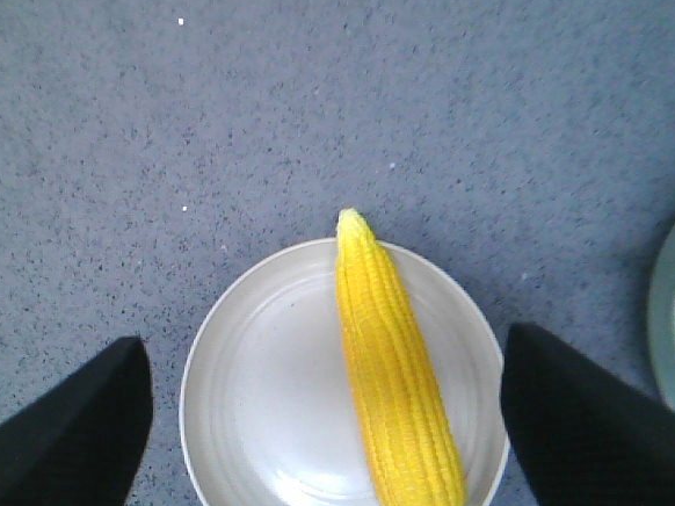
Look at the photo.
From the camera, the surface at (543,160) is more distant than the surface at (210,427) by 0.057m.
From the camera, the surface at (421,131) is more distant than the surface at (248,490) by 0.077m.
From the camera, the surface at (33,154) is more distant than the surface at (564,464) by 0.342m.
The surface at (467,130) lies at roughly 0.425m from the camera.
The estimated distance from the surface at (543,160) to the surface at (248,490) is 0.294m.
